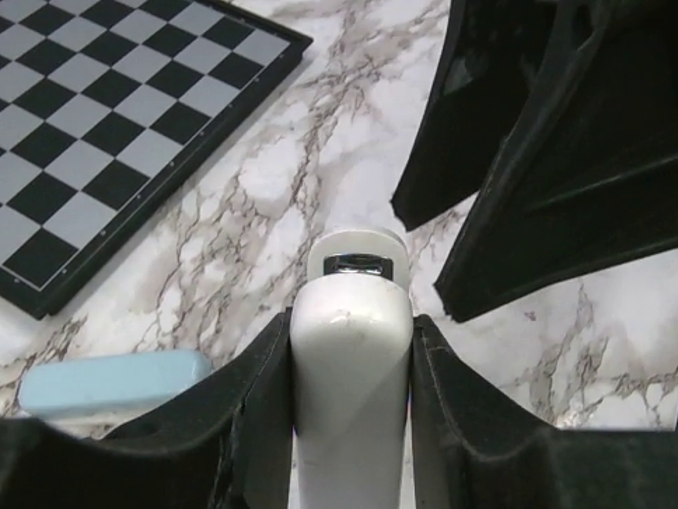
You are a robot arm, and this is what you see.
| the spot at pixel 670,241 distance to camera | 136 millimeters |
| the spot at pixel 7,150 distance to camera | 423 millimeters |
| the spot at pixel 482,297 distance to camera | 148 millimeters |
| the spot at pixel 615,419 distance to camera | 332 millimeters |
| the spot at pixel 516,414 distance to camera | 80 millimeters |
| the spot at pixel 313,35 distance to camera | 525 millimeters |
